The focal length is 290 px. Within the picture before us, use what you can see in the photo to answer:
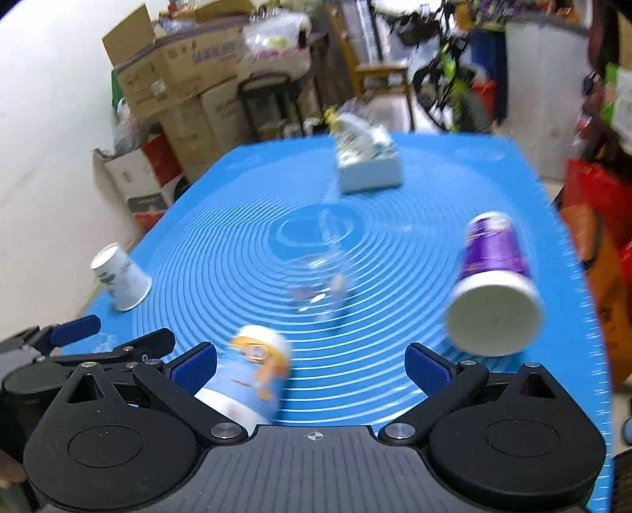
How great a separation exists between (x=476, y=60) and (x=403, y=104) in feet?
2.367

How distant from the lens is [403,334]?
0.847ft

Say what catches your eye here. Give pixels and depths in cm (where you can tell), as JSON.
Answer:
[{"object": "mat", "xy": [395, 227], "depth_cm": 36.1}, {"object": "clear plastic cup", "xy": [323, 276]}, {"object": "blue cartoon cup", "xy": [249, 379], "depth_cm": 19.7}]

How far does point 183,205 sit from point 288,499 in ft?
1.994

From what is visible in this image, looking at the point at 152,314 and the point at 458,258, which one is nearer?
the point at 458,258

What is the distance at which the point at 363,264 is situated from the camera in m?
0.329

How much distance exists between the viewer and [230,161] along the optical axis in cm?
65.4

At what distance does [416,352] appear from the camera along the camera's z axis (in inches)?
4.74

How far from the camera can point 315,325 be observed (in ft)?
0.943

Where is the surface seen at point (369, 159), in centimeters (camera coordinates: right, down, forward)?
(7.7, -16.9, 39.4)

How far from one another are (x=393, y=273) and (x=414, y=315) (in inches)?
2.32

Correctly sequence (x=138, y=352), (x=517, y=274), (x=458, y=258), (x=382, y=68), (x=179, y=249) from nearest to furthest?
(x=138, y=352) → (x=517, y=274) → (x=458, y=258) → (x=179, y=249) → (x=382, y=68)

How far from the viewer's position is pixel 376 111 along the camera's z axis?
194.7 cm

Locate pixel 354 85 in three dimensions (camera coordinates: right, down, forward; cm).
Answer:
(25.7, -124.7, 161.7)

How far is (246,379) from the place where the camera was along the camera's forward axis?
196 millimetres

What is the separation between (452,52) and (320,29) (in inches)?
42.99

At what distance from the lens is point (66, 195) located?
895mm

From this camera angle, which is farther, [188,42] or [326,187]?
[188,42]
